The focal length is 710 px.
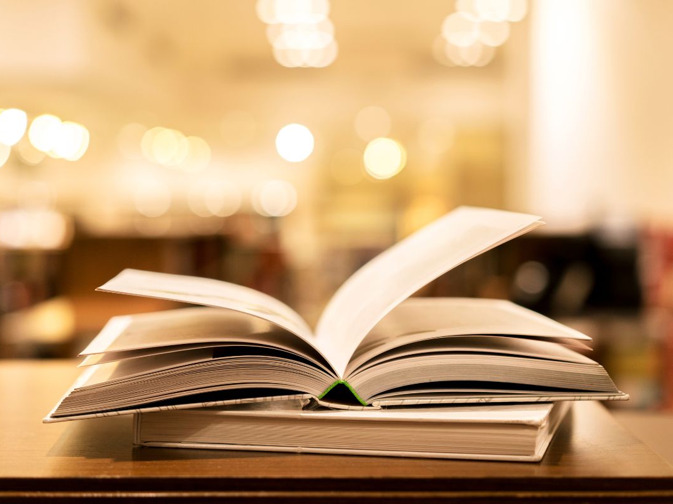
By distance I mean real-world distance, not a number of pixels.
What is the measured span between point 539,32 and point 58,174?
398 cm

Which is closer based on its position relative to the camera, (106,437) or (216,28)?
(106,437)

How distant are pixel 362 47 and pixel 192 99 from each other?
7.05ft

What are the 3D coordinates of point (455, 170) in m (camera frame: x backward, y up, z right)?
(-8.84, 1.01, 1.47)

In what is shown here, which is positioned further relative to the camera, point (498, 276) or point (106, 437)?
point (498, 276)

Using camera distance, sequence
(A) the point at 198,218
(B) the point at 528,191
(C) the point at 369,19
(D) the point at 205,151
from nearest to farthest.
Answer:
(B) the point at 528,191
(C) the point at 369,19
(A) the point at 198,218
(D) the point at 205,151

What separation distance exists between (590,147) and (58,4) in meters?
3.55

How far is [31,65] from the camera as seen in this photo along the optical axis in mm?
4830

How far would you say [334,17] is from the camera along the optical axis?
631 centimetres

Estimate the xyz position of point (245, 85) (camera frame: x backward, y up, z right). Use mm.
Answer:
(-8756, 2032, -1118)

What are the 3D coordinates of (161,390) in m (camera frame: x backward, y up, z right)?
(-0.48, -0.09, -0.12)

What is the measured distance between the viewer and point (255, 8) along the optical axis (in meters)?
5.96

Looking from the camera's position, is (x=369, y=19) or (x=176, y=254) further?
(x=369, y=19)

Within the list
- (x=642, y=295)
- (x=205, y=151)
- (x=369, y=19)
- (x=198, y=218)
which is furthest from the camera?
(x=205, y=151)

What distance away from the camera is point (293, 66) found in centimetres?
821

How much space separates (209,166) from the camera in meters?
9.43

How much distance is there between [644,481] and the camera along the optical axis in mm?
413

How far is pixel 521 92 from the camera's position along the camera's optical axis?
5.00 meters

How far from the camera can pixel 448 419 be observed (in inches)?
17.9

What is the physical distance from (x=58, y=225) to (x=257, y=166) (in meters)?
4.76

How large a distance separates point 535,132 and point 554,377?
4.53 m

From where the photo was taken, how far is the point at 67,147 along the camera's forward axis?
19.4ft

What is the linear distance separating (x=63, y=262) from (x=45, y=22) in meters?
2.25
